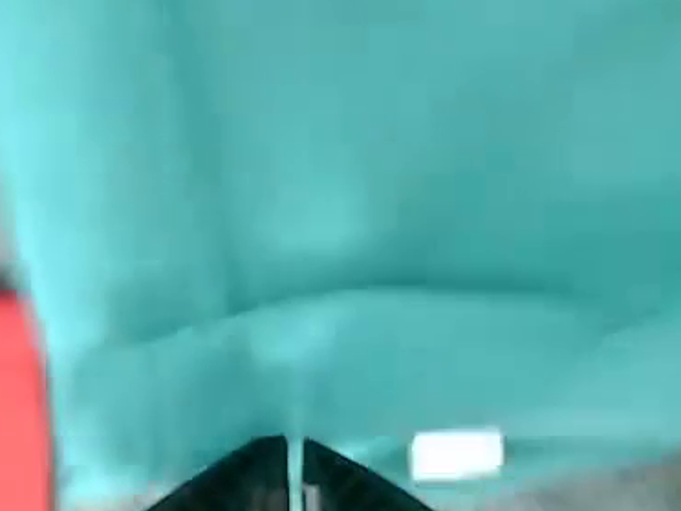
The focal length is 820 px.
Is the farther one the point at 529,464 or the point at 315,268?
the point at 529,464

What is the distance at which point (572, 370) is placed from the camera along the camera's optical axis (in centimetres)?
14.1

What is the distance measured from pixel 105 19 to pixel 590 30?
0.206ft

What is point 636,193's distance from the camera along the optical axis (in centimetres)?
12.6

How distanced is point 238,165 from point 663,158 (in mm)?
62

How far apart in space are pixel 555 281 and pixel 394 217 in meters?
0.030

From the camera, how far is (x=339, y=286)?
128mm

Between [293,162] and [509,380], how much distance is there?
0.178ft

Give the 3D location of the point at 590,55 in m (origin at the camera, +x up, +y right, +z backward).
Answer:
(0.027, 0.034, -0.114)

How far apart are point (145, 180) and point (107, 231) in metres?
0.010

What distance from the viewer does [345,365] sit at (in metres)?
0.131

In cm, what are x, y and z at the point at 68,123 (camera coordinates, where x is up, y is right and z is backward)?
(1.7, -3.6, -11.2)

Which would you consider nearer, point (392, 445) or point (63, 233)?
point (63, 233)

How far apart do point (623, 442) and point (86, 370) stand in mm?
96

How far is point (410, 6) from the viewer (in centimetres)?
10.9

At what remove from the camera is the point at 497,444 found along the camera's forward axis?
14.5 cm

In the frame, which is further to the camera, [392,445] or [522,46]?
[392,445]

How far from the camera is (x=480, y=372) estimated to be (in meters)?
0.139

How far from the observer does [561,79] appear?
4.55 inches

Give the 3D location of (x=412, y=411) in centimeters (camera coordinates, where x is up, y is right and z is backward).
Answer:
(-2.7, 1.2, -14.0)

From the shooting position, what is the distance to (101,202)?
11.8 cm
